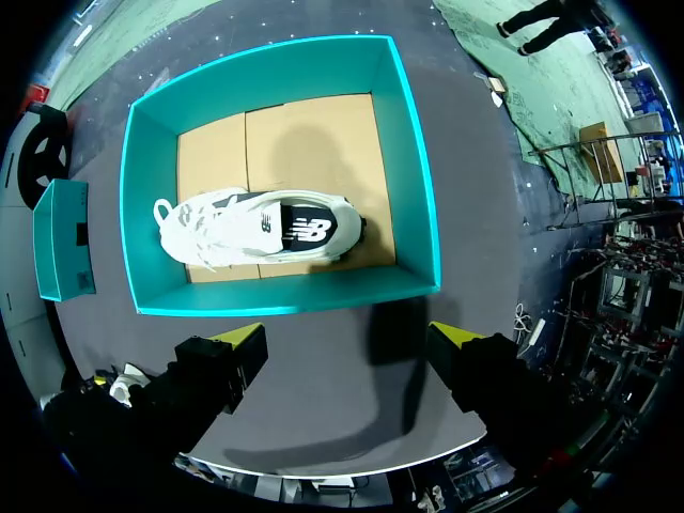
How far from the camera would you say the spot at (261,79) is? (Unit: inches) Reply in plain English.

The estimated depth of the spot at (261,79) from the camera is 9.1 in.

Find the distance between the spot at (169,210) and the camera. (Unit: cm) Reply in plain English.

Relative to the camera, the spot at (169,210) sits at a depth of 26.3 cm.

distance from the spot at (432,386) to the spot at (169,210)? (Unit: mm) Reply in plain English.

The vector from the spot at (432,386) to the spot at (169,210) has a length of 568 mm.

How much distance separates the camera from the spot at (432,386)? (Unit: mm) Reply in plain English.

From where the picture was taken, the spot at (432,386) is about 373 mm away.

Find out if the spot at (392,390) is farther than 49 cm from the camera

No.

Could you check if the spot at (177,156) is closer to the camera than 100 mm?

No.

